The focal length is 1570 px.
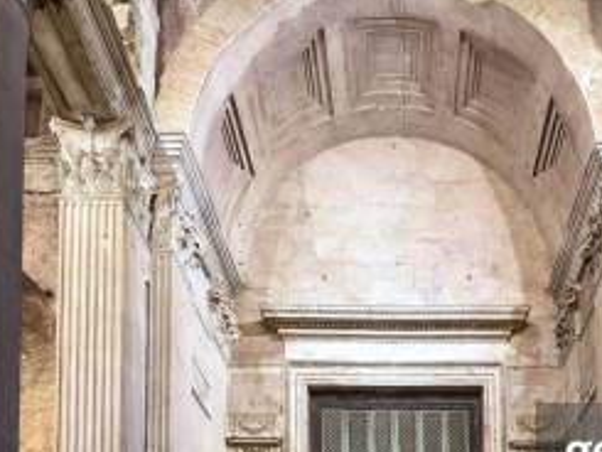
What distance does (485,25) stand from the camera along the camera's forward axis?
17.7 metres

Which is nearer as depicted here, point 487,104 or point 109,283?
point 109,283

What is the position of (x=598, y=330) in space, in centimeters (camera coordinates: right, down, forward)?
(323, 113, 1689)

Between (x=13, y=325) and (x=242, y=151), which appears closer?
(x=13, y=325)

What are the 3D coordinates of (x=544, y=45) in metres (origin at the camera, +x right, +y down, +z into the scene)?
(2.59, -1.92, 16.71)

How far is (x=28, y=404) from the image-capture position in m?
16.9

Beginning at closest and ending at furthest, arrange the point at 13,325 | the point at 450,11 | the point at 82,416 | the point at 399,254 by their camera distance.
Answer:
the point at 13,325, the point at 82,416, the point at 450,11, the point at 399,254

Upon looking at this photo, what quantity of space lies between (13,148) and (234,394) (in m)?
11.6

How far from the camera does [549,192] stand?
776 inches

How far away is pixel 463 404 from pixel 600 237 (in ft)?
17.0

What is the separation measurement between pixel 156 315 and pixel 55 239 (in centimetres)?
160

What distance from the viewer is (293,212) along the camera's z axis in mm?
21240

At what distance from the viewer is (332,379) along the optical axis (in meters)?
20.6

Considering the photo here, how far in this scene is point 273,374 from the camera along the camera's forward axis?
20.6 m

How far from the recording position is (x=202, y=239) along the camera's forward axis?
1760cm

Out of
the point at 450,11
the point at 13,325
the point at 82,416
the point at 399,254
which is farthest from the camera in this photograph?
the point at 399,254

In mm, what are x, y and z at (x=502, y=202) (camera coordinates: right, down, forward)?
(2739, -320, 21272)

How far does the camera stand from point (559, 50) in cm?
1643

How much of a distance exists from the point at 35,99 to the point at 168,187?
202 centimetres

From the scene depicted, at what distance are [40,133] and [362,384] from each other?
6.18m

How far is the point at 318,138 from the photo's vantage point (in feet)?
68.9

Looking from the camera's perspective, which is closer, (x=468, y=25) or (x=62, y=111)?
(x=62, y=111)

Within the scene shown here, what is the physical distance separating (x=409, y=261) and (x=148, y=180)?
6.38 m
